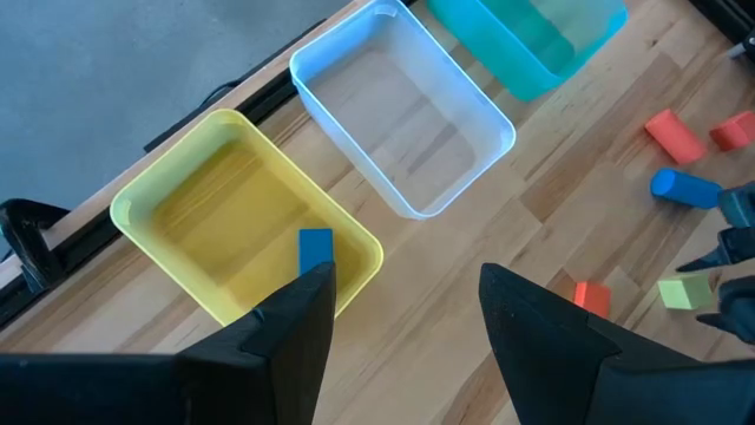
A point further along the ray from the red block at (591, 294) past the blue block at (315, 237) lies on which side of the blue block at (315, 237), left or right?
left

If this photo were rotated 90 degrees clockwise, would the blue block at (315, 237) end up below or above the red block at (591, 294)?
above

